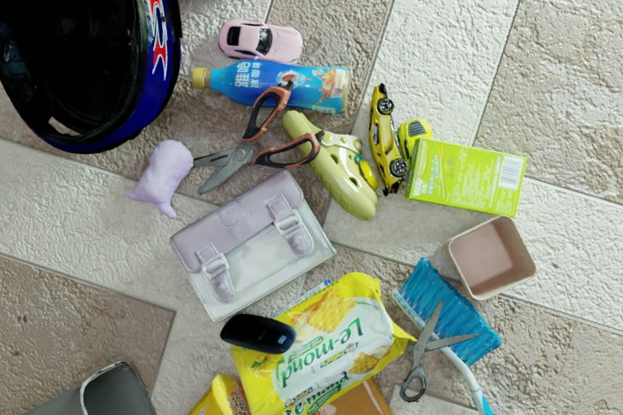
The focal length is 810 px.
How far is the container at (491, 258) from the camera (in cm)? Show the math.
Opposite edges: (458, 275), (523, 242)
Actual size ≈ 9.8 cm
Size in the image = √((523 − 458)² + (275 − 242)²) = 73 px
Depth = focal length × actual size ÷ size in the image = 810 × 9.8 ÷ 73 = 108.7 cm
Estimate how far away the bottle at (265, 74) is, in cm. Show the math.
Opposite edges: (191, 77), (349, 90)
Actual size ≈ 22.2 cm
Size in the image = √((349 − 191)² + (90 − 77)²) = 159 px
Depth = focal length × actual size ÷ size in the image = 810 × 22.2 ÷ 159 = 113.1 cm
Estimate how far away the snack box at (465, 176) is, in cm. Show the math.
Opposite edges: (410, 167), (520, 188)
Actual size ≈ 15.3 cm
Size in the image = √((520 − 410)² + (188 − 167)²) = 112 px
Depth = focal length × actual size ÷ size in the image = 810 × 15.3 ÷ 112 = 110.7 cm
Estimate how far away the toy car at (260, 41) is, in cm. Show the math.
Opposite edges: (217, 35), (302, 48)
Actual size ≈ 12.2 cm
Size in the image = √((302 − 217)² + (48 − 35)²) = 86 px
Depth = focal length × actual size ÷ size in the image = 810 × 12.2 ÷ 86 = 114.9 cm
